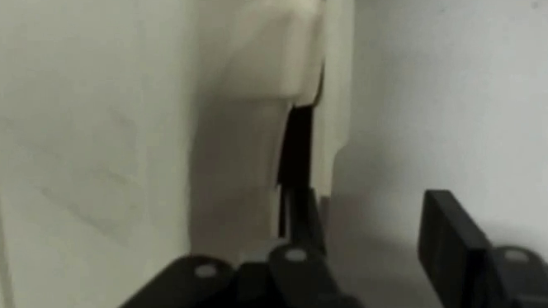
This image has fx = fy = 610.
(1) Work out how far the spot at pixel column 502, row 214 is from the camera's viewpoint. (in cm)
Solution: 19.4 centimeters
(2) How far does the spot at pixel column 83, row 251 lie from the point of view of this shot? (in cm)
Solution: 17.3 centimeters
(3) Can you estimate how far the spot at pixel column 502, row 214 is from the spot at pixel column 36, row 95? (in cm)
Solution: 14.5 centimeters
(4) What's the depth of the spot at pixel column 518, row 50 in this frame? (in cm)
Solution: 17.7 centimeters
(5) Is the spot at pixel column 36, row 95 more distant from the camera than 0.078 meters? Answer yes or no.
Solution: Yes
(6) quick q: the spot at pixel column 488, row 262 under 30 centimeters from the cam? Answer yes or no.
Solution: Yes
